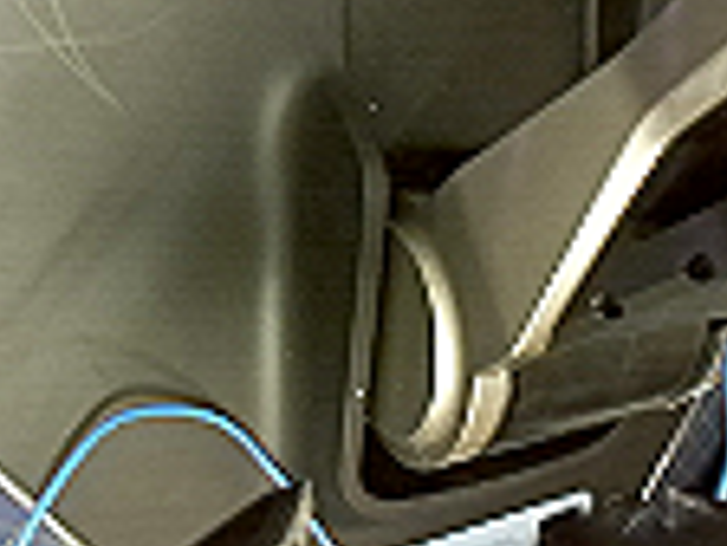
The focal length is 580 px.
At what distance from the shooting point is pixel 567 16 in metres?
0.35

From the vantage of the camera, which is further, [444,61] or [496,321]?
[444,61]

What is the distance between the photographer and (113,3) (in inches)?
8.70

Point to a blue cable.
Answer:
(172,412)

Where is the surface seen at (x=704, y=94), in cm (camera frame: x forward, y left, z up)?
(15.6, -9.2, 4.8)

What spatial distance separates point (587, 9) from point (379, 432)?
28.3cm

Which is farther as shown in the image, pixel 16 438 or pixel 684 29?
pixel 16 438

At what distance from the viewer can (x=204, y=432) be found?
0.883 feet

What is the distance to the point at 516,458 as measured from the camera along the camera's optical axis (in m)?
0.35

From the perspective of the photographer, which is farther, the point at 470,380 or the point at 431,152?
the point at 431,152

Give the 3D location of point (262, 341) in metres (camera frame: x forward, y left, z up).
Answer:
(0.272, 0.047, -0.032)

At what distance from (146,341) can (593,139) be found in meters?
0.19

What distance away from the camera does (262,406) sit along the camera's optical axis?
0.28 meters

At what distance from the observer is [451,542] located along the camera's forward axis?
0.36 meters

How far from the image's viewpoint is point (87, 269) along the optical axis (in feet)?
0.77

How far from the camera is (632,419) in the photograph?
0.42 m

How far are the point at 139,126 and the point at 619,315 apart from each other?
0.629 ft

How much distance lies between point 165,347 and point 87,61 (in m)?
0.12
